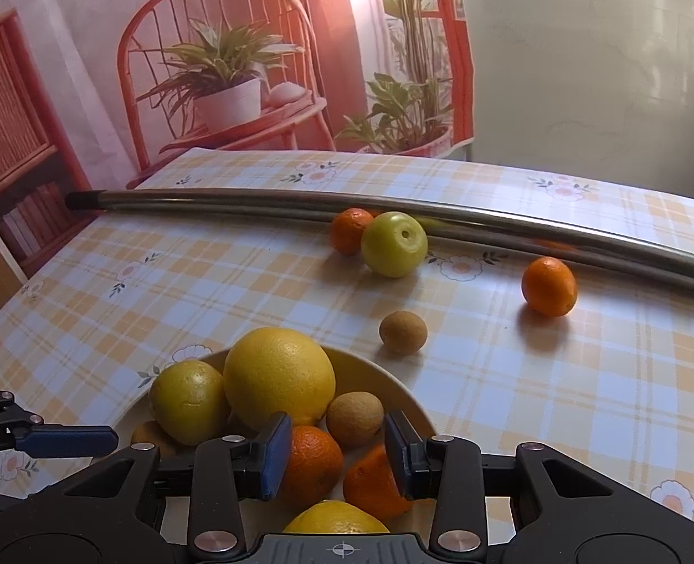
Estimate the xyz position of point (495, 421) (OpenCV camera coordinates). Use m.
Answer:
(0.080, 0.073, 0.202)

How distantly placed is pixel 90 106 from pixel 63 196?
17.5 centimetres

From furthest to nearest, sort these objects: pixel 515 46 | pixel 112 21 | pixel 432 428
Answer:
pixel 515 46, pixel 112 21, pixel 432 428

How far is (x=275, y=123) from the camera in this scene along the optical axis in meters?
0.82

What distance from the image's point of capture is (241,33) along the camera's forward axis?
690 millimetres

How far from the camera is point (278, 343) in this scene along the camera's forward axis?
0.645 ft

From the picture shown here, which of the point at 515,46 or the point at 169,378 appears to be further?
the point at 515,46

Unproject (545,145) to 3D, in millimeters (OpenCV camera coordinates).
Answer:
(662, -471, 1223)

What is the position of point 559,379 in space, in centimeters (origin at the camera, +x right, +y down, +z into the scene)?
(12.4, 5.4, 21.2)

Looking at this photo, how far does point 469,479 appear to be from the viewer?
0.07 m

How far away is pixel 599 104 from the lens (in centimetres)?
104.7

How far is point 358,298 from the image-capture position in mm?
296

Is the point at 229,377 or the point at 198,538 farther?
the point at 229,377

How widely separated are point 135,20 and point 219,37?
17.1 centimetres

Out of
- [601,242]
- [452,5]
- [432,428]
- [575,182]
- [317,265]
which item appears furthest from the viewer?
[452,5]

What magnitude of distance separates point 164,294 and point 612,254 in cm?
36.6

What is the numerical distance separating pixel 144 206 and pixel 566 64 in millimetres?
1225

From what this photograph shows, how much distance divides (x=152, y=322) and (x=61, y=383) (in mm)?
99

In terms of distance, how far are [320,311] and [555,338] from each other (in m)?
0.16

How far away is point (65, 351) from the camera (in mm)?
311

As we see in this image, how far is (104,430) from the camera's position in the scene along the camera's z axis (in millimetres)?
186

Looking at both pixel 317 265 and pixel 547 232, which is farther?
pixel 317 265

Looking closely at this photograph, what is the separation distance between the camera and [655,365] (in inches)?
7.92
